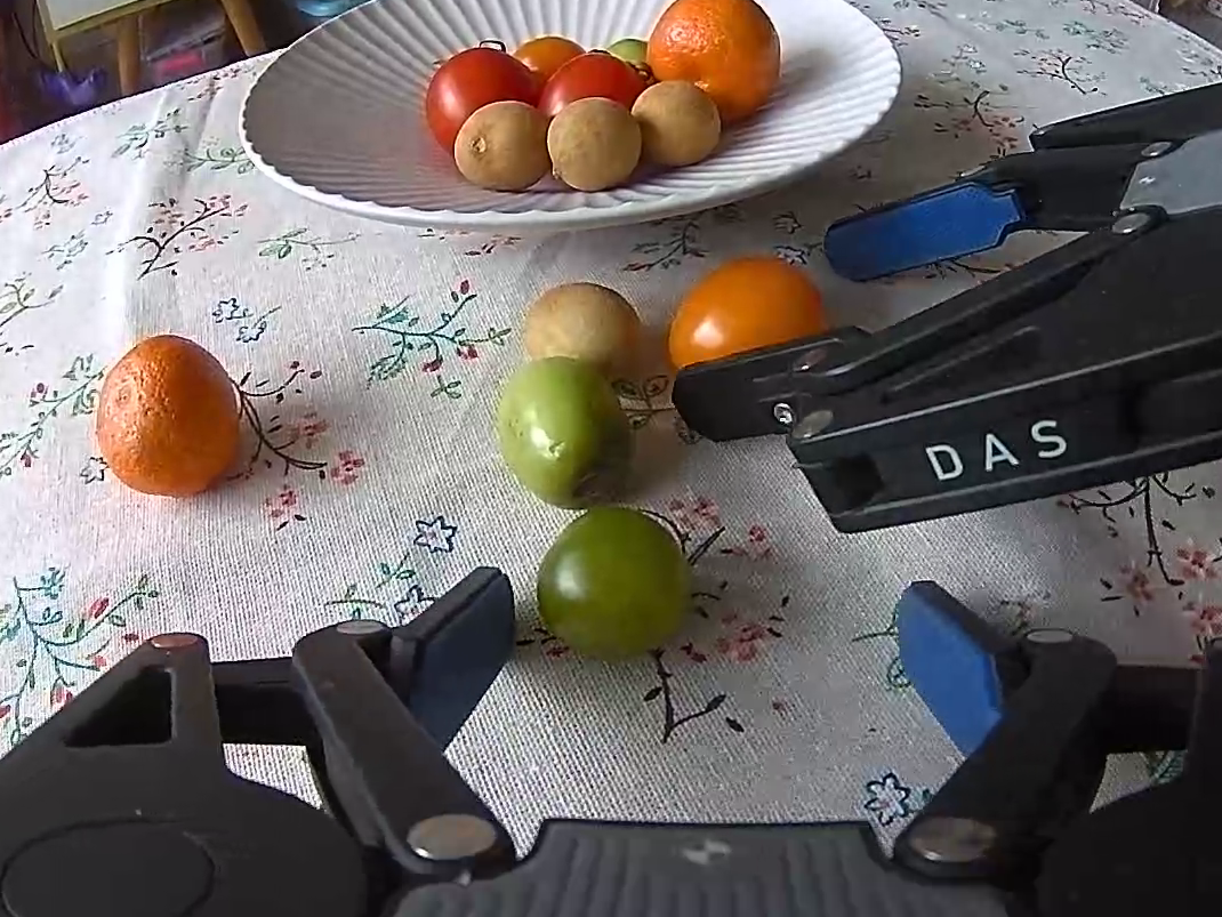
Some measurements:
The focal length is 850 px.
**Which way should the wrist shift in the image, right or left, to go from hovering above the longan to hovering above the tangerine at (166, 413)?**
Left

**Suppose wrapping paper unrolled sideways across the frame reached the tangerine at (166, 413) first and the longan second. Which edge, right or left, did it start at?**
Left

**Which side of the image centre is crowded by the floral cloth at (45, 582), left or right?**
Left

